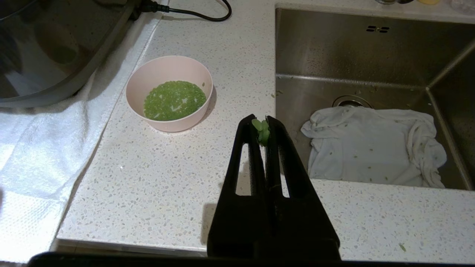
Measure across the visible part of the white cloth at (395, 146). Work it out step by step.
Real size ~ 29.9 cm
Edges: (311, 141), (444, 150)
Size in pixels = sqrt((444 - 311)**2 + (150 - 141)**2) = 133 px
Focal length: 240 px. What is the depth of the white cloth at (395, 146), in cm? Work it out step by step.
Depth = focal length * real size / size in pixels = 240 * 29.9 / 133 = 54.0 cm
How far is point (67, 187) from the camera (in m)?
0.29
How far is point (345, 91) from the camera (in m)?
0.63
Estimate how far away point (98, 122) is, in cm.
34.1
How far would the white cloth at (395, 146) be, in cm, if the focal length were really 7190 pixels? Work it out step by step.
Depth = focal length * real size / size in pixels = 7190 * 29.9 / 133 = 1616.4 cm
